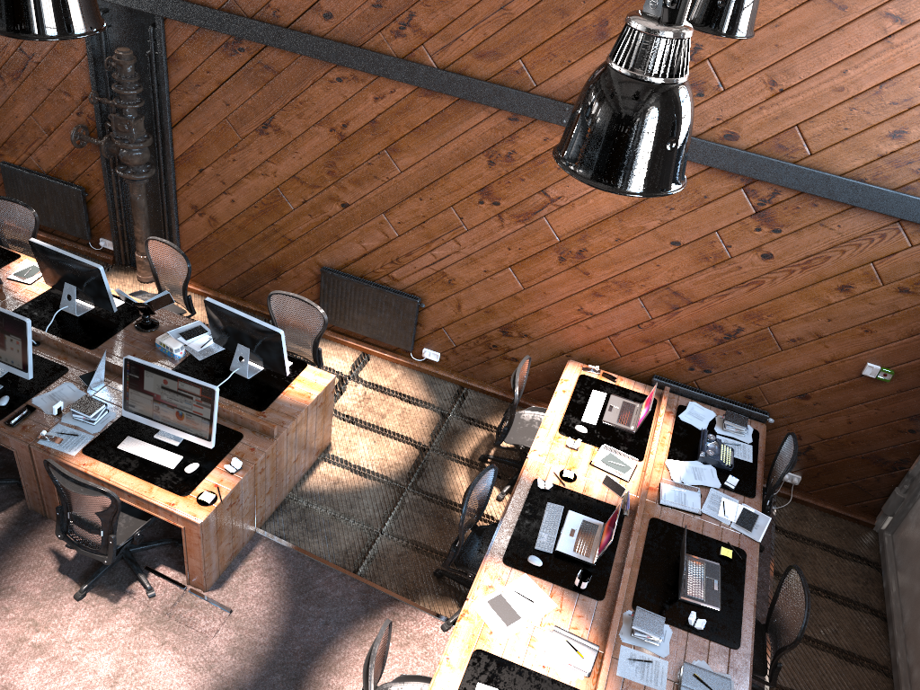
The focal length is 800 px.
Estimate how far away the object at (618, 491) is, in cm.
574.4
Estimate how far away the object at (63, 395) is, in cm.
573.9
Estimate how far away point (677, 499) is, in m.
5.800
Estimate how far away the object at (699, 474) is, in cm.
606.0
